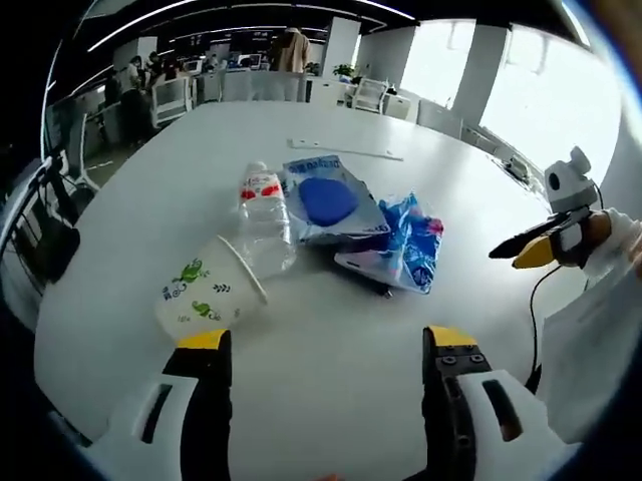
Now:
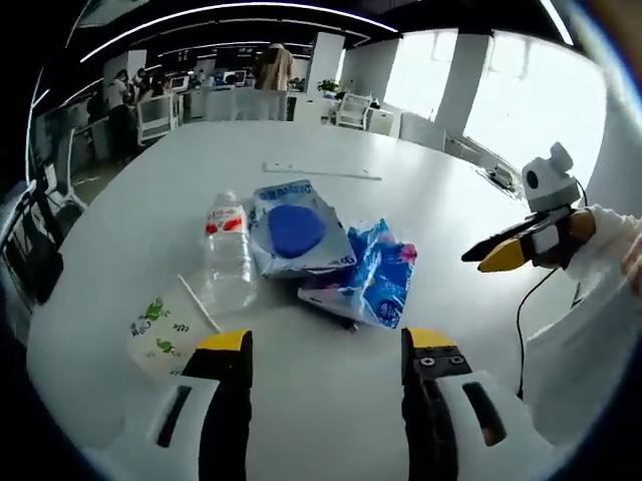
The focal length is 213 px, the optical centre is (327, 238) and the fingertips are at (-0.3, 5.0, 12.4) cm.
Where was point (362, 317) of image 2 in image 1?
[398, 281]
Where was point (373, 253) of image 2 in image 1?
[405, 223]
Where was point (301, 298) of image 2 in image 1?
[338, 262]
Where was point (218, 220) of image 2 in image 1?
[254, 187]
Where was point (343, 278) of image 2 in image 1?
[379, 244]
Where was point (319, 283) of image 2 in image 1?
[356, 248]
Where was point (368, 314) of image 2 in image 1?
[405, 277]
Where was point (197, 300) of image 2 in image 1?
[240, 258]
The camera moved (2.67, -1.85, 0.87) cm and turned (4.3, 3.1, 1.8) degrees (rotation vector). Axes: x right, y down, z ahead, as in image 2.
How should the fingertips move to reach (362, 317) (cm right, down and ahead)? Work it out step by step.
Same point in image 1: (398, 281)
Lens distortion: too large to triangulate
Depth by eye ≈ 17.7 cm
Right of the camera ≈ 3.1 cm
Down from the camera ≈ 7.0 cm
From the fingertips = (right, down, depth) - fingertips = (3.1, 7.0, 17.7) - (-0.3, 5.0, 12.4) = (3.4, 2.0, 5.3) cm
If I closed now, would that point be between the fingertips? no
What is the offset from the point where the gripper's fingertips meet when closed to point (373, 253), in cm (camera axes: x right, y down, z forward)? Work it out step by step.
Same point in image 1: (405, 223)
Lens distortion: too large to triangulate
Depth by eye ≈ 23.6 cm
Right of the camera = (x - centre x) * depth / focal length = (373 - 327) * 23.6 / 213 = 5.1 cm
Down from the camera = (y - centre y) * depth / focal length = (253 - 238) * 23.6 / 213 = 1.7 cm
From the fingertips = (right, down, depth) - fingertips = (5.1, 1.7, 23.6) - (-0.3, 5.0, 12.4) = (5.4, -3.3, 11.2) cm
If I closed now, would that point be between the fingertips? no
